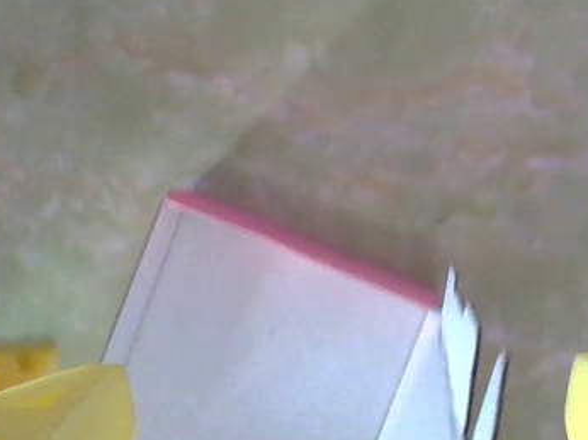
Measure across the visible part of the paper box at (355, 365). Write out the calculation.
True size ≈ 18.0 cm
Edge pixels: (126, 365), (503, 365)
Apparent size = 503 - 126 = 377 px
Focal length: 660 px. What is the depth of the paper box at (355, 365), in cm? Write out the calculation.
Depth = focal length × true size / apparent size = 660 × 18.0 / 377 = 31.5 cm
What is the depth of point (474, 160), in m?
0.30
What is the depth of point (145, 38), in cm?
33.1
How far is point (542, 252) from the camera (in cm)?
29.9
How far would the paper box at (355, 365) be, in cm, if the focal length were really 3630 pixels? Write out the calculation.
Depth = focal length × true size / apparent size = 3630 × 18.0 / 377 = 173.3 cm
